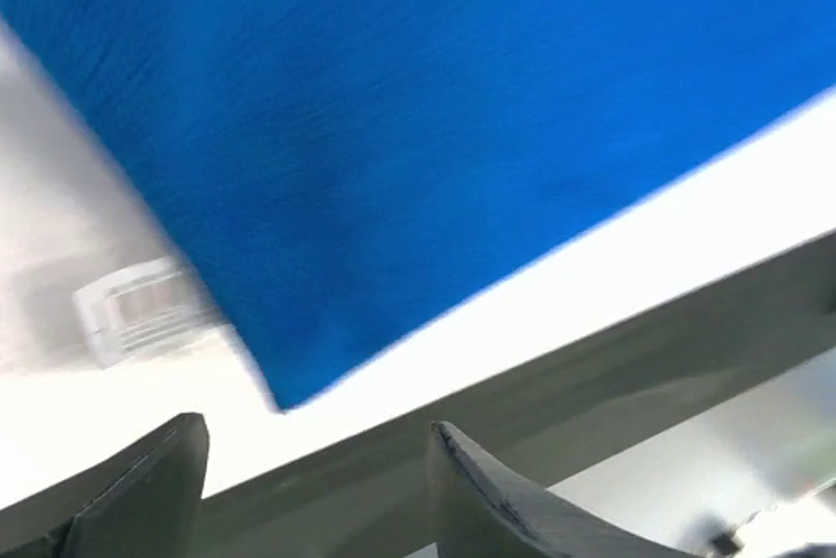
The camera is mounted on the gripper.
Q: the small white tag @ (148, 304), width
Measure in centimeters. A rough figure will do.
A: Something like 3 cm.
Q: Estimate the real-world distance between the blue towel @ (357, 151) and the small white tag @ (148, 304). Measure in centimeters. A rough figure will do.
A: Roughly 6 cm.
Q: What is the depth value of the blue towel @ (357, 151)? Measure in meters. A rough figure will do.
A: Close to 0.14 m.
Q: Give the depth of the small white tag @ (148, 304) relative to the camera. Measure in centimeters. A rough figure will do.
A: The small white tag @ (148, 304) sits about 15 cm away.
